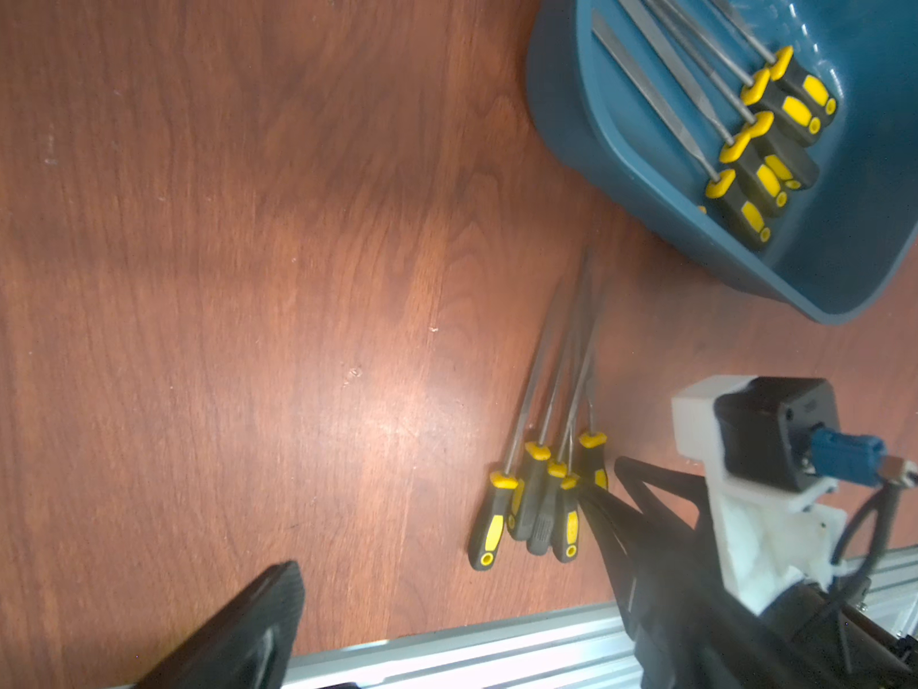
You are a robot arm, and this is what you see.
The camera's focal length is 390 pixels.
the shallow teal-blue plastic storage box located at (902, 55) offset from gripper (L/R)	Right by 0.236 metres
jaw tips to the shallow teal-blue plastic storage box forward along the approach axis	0.202 metres
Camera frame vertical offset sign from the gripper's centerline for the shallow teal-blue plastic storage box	Up
